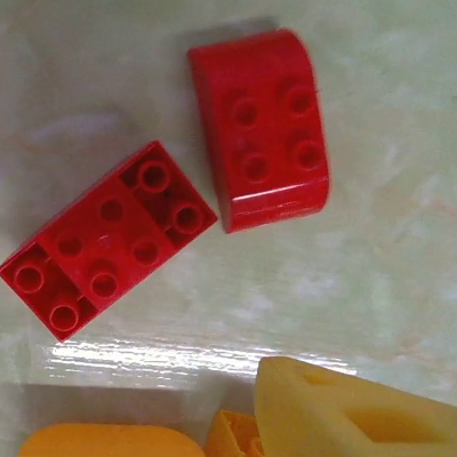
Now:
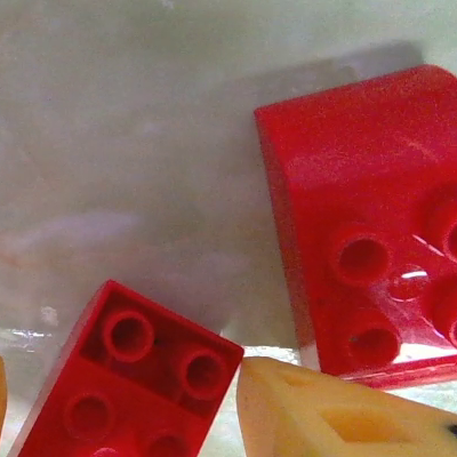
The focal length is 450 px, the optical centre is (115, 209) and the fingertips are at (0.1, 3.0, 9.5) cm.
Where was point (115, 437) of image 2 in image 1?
[121, 230]
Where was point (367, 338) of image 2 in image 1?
[254, 167]
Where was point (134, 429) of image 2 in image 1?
[133, 230]
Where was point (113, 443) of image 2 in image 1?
[119, 233]
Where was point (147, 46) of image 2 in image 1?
[125, 10]
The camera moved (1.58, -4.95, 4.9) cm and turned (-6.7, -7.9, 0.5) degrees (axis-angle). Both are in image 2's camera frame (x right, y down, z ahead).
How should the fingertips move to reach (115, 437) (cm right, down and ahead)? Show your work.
Match in image 1: (121, 230)
Lens distortion: small
Corrected for the turn = (121, 230) rotated by (6.7, 7.9, -0.5) degrees = (184, 177)
Disparity in y = 177 - 437 = -260 px
Pixels from centre = 177 - 209 = -32 px
Depth = (focal length * move down - pixels from centre * move ahead) / disparity = (450 * (-4.95) - (-32) * 4.9) / (-260) = (-2227.5 - (-156.8)) / (-260) = -2070.7 / (-260) = 8.0 cm
Right of the camera = (x - centre x) * depth / focal length = (115 - 115) * 8.0 / 450 = 0.0 cm
Down from the camera = (y - centre y) * depth / focal length = (437 - 209) * 8.0 / 450 = 4.1 cm
From the fingertips = (right, down, depth) - fingertips = (0.0, 4.1, 8.0) - (0.1, 3.0, 9.5) = (-0.1, 1.1, -1.5) cm
Would closing now pinch that exact spot? yes
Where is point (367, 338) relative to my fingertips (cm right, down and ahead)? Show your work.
Match in image 1: (254, 167)
Lens distortion: small
Corrected for the turn = (254, 167) rotated by (6.7, 7.9, -0.5) degrees = (328, 108)
Disparity in y = 108 - 338 = -230 px
Pixels from centre = 108 - 209 = -101 px
Depth = (focal length * move down - pixels from centre * move ahead) / disparity = (450 * (-4.95) - (-101) * 4.9) / (-230) = (-2227.5 - (-494.9)) / (-230) = -1732.6 / (-230) = 7.5 cm
Right of the camera = (x - centre x) * depth / focal length = (367 - 115) * 7.5 / 450 = 4.2 cm
Down from the camera = (y - centre y) * depth / focal length = (338 - 209) * 7.5 / 450 = 2.1 cm
From the fingertips = (right, down, depth) - fingertips = (4.2, 2.1, 7.5) - (0.1, 3.0, 9.5) = (4.1, -0.9, -2.0) cm
Would closing now pinch that exact spot? maybe
